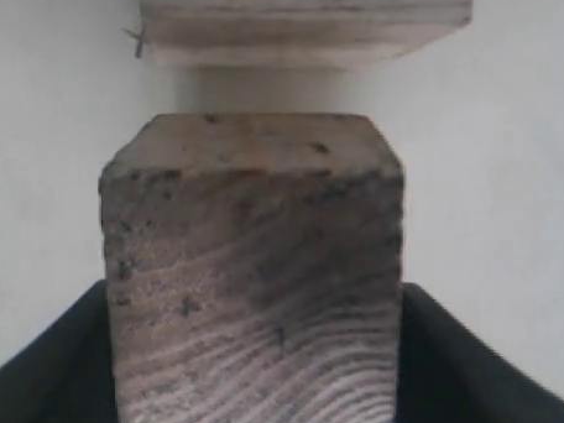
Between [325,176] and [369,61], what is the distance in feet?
0.25

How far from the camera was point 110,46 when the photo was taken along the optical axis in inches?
6.32

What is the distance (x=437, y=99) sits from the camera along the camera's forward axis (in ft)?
0.57

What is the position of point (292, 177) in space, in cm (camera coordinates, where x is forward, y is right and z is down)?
(8.7, 0.2, -0.5)

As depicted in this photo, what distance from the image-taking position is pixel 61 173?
0.16m

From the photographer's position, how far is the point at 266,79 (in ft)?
0.55

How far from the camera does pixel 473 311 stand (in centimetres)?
18.4

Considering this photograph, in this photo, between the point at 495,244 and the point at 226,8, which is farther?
the point at 495,244

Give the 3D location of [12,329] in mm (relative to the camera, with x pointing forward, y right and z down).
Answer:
(165, -72, 32)

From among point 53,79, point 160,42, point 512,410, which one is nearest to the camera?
point 512,410

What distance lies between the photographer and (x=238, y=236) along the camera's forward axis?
89mm

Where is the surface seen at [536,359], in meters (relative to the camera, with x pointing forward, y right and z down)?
(0.188, 0.074, 0.043)

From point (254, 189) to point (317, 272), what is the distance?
16 millimetres

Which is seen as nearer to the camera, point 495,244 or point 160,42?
point 160,42

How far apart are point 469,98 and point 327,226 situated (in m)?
0.10

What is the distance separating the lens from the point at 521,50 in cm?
17.7

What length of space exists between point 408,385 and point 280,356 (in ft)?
0.07

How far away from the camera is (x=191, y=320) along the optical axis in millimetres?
92

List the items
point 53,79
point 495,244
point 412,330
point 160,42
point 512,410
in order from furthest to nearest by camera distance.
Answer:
point 495,244 → point 53,79 → point 160,42 → point 412,330 → point 512,410

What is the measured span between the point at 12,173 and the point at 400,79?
11.0 cm

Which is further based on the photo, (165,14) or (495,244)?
(495,244)

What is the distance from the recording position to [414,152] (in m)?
0.18

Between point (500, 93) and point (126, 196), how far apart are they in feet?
0.42
